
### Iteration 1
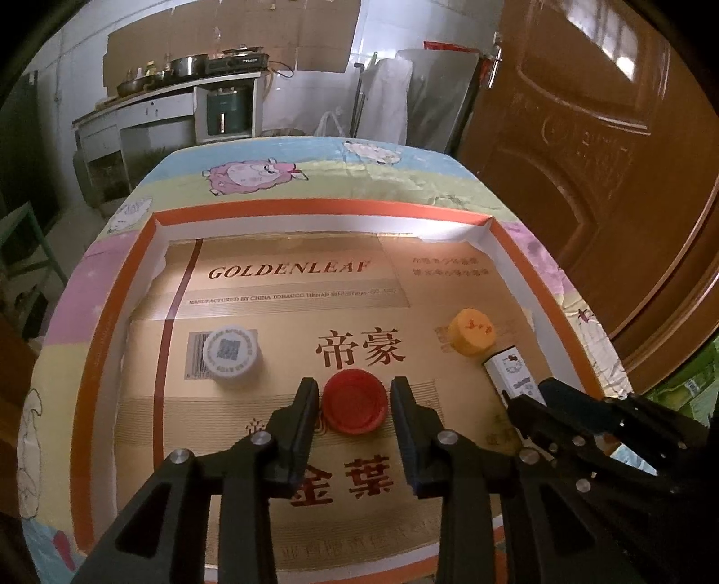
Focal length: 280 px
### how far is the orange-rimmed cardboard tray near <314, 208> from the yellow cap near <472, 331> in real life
14.2 cm

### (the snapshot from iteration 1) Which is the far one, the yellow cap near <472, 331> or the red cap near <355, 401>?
the yellow cap

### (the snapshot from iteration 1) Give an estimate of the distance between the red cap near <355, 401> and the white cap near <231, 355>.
6.2 cm


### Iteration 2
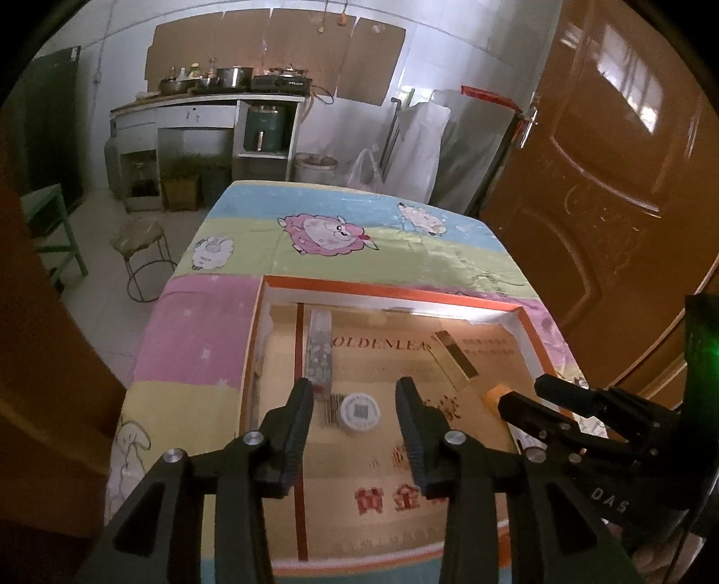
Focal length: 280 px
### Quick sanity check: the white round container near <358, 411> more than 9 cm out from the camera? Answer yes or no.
yes

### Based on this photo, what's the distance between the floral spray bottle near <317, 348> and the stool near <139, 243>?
105.5 cm

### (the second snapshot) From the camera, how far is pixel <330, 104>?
142.4 cm

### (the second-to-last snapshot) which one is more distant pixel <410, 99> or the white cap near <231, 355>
pixel <410, 99>

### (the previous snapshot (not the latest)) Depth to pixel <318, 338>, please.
15.1 cm

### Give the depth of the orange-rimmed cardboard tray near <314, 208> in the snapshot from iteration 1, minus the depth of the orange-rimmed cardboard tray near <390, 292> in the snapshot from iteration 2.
-6.7 cm

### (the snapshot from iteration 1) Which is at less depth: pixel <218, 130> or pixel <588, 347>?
pixel <588, 347>

